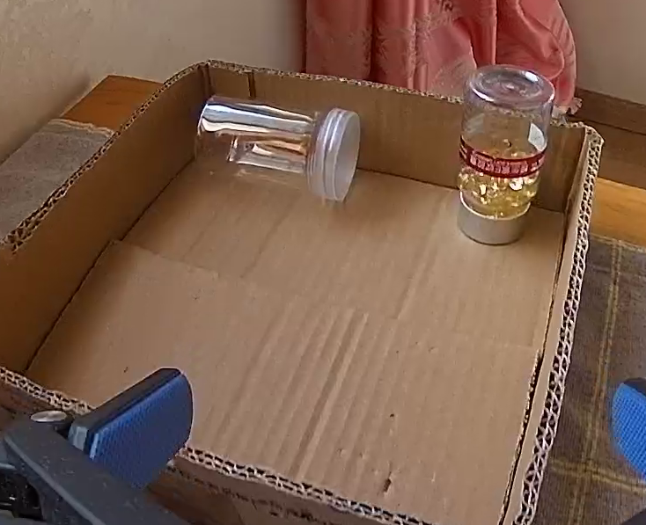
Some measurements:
Question: How far from the camera would you say the surface at (x=615, y=46) is?
Answer: 1253 millimeters

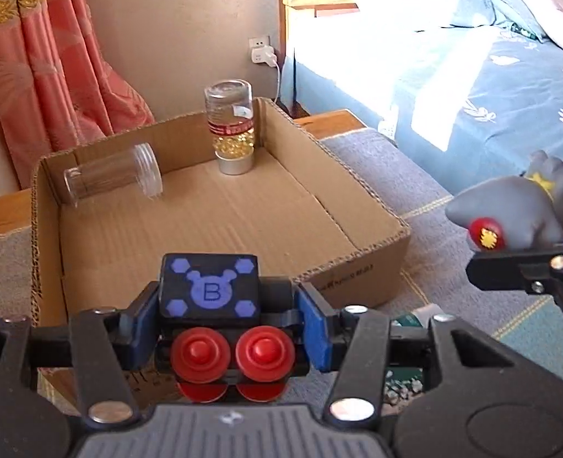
Question: How far from the camera would you say the surface at (x=128, y=29) is?
Answer: 1195 millimeters

